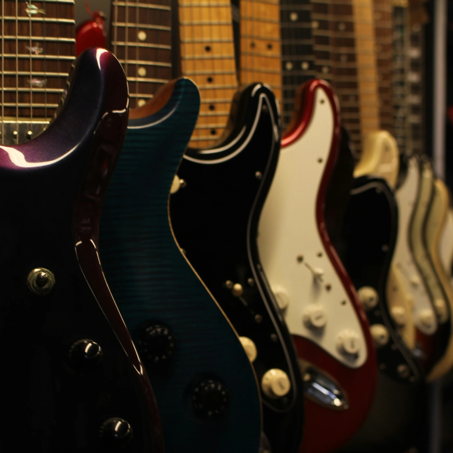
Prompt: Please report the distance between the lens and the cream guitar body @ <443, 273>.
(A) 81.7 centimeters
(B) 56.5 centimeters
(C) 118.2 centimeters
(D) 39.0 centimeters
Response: C

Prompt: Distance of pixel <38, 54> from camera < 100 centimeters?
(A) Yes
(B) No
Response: A

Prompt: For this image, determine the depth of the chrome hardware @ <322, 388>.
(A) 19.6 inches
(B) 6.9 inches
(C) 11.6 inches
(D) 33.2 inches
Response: D

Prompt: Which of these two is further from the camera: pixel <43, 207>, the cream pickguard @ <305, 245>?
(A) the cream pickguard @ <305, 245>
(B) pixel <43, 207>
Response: A

